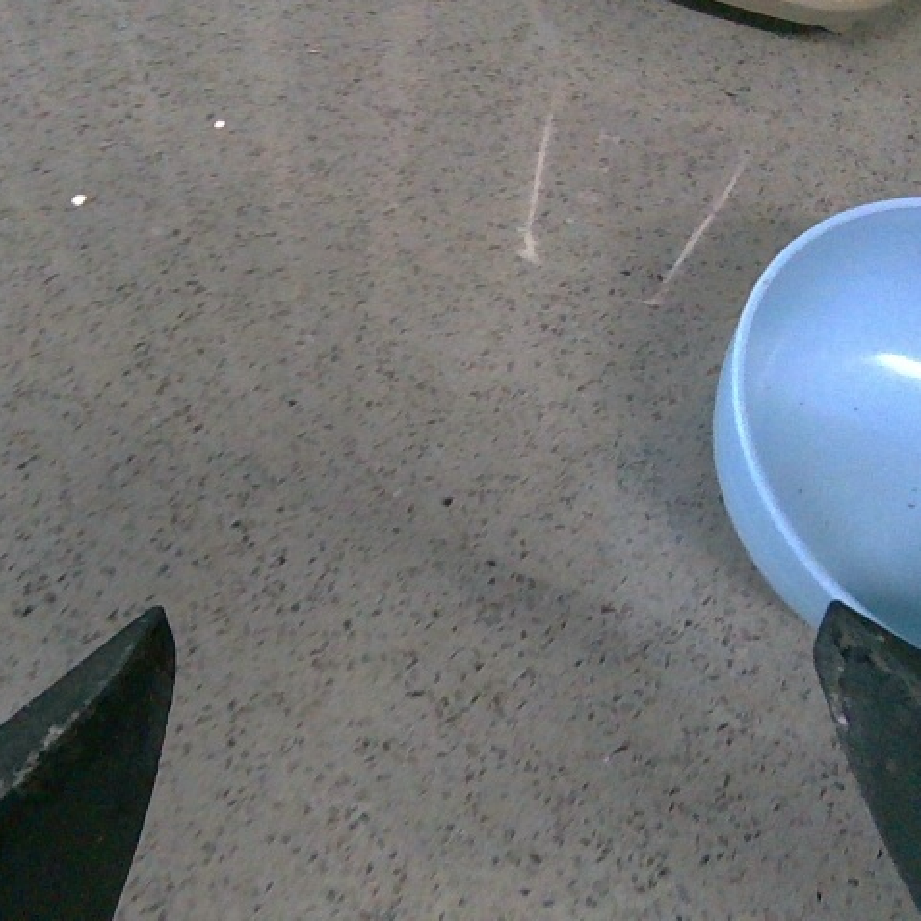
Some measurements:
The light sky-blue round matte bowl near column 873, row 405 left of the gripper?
No.
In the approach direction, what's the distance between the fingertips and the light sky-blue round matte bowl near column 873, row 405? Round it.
Still 0.14 m.
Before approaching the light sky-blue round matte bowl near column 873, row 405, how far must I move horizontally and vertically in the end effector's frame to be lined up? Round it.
It's 0.14 m to the right and 0.03 m down.
